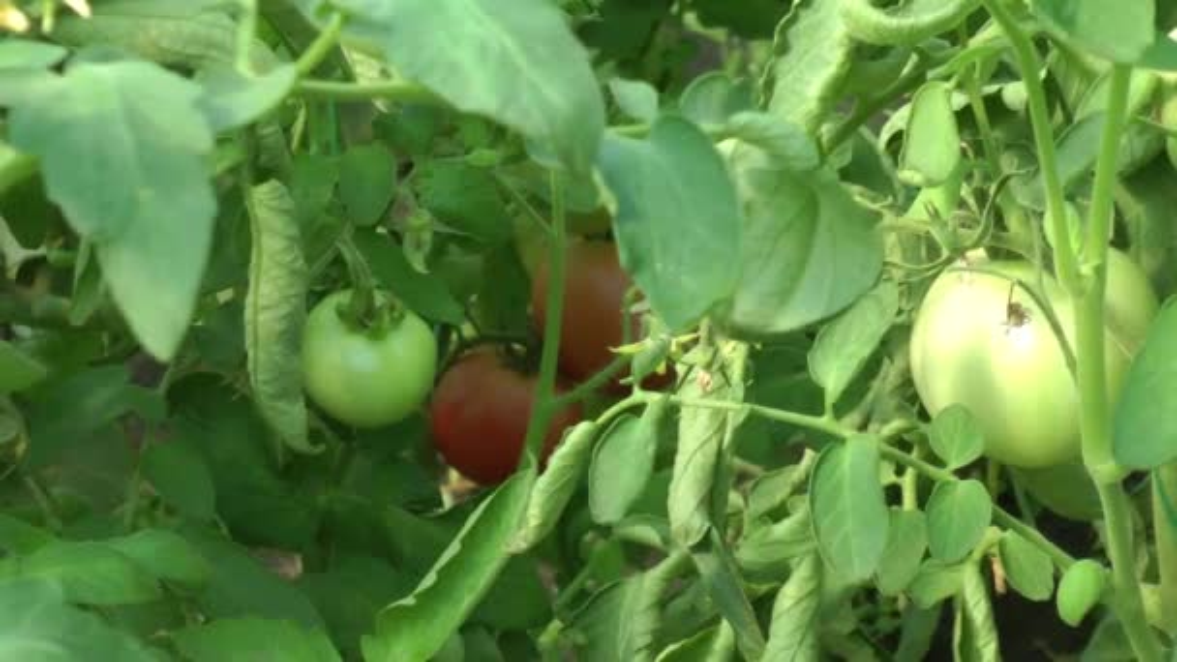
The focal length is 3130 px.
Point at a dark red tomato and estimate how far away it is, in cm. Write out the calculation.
Pixel: (488, 417)
Endpoints: (438, 386), (550, 453)
Span in the image = √((550 − 438)² + (453 − 386)²) = 131 px
True span ≈ 6.2 cm
Distance = focal length × true span / span in the image = 3130 × 6.2 / 131 = 148.1 cm
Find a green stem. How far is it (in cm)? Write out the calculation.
Pixel: (550, 326)
Endpoints: (533, 459), (554, 173)
Span in the image = √((554 − 533)² + (459 − 173)²) = 287 px
True span ≈ 11.5 cm
Distance = focal length × true span / span in the image = 3130 × 11.5 / 287 = 125.4 cm
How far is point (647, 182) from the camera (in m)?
0.85
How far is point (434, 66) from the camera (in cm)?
80.9
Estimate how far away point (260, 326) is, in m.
1.02
